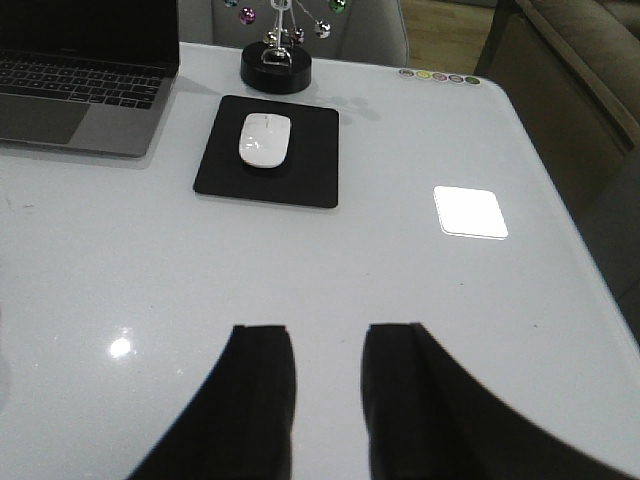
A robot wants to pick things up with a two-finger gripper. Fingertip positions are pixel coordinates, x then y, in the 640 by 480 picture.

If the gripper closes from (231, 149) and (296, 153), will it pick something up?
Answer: Yes

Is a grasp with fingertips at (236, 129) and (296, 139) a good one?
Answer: Yes

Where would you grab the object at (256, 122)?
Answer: [[233, 142], [296, 150]]

